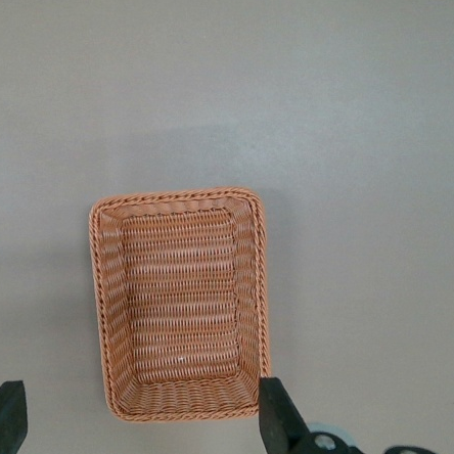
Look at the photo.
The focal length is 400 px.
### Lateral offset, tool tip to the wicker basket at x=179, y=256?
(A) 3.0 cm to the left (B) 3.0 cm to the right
B

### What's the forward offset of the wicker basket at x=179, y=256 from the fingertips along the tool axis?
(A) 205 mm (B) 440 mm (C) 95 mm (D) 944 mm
B

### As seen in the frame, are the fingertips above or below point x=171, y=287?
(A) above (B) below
B

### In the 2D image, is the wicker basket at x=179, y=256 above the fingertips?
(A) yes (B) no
A

